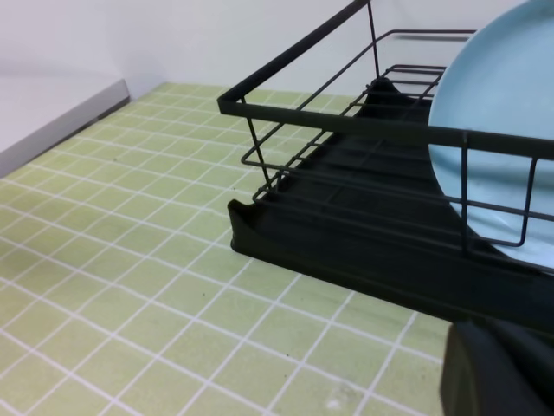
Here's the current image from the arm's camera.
- depth of the grey ledge at [52, 121]
Give it in centimetres.
- 95.1 cm
- Can you tell how far the spot at [276, 138] is from the camera? Give it in centimetres.
- 68.9 cm
- Depth reading at the spot at [411, 70]? Give it in centimetres.
- 70.9 cm
- Depth estimate for the spot at [148, 170], please. Give it in centimetres.
- 68.7 cm
- Distance of the spot at [267, 372] from the lens? Give it in centimetres.
- 39.1 cm
- Using depth, how far is the spot at [267, 372] from the spot at [148, 170]? Give it in centimetres.
- 37.9 cm
- please estimate depth for the spot at [40, 302]
Give it in centimetres.
- 50.2 cm
